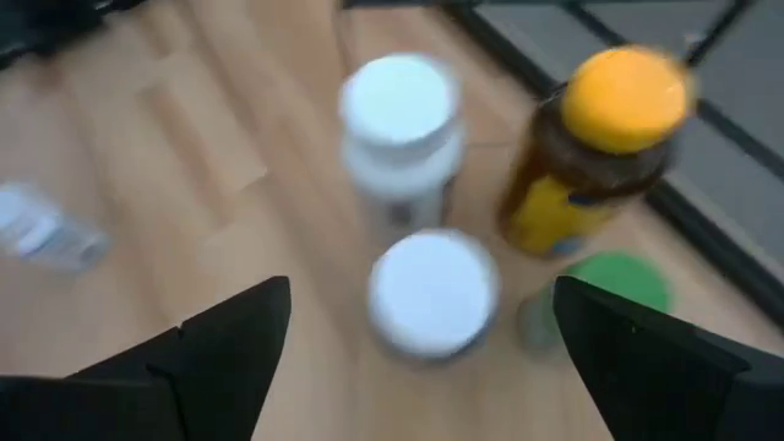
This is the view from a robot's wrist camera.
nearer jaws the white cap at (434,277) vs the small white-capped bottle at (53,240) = The white cap.
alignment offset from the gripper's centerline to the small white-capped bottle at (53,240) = 273 mm left, 64 mm down.
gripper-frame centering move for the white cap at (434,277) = 7 mm right, 21 mm down.
